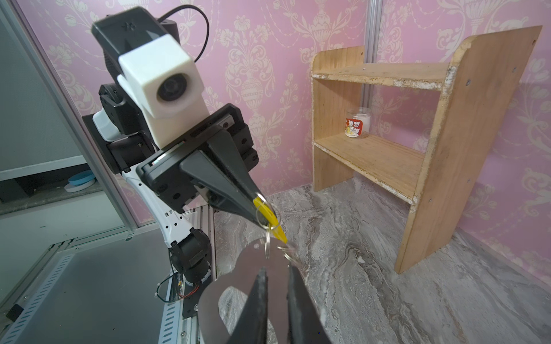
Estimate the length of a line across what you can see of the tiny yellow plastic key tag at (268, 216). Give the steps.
True span: about 3.6 cm
Edge pixels: (257, 197), (284, 242)
Span in pixels = sqrt((284 - 257)^2 + (242 - 197)^2) = 52 px
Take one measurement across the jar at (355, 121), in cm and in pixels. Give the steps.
True span: about 8.0 cm
Edge pixels: (346, 121), (370, 123)
Span in pixels = sqrt((370 - 346)^2 + (123 - 121)^2) = 24 px
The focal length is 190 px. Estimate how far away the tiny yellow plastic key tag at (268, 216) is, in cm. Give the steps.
Distance = focal length * true span / span in pixels = 190 * 3.6 / 52 = 13.2 cm
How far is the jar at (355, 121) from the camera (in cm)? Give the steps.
Distance = focal length * true span / span in pixels = 190 * 8.0 / 24 = 63.3 cm
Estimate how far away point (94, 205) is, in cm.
72.8
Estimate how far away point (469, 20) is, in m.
0.479
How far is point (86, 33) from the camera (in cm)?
51.4
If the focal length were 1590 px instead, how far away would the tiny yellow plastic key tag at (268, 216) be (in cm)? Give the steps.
Distance = focal length * true span / span in pixels = 1590 * 3.6 / 52 = 110.1 cm
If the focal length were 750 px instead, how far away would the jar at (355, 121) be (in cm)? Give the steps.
Distance = focal length * true span / span in pixels = 750 * 8.0 / 24 = 250.0 cm
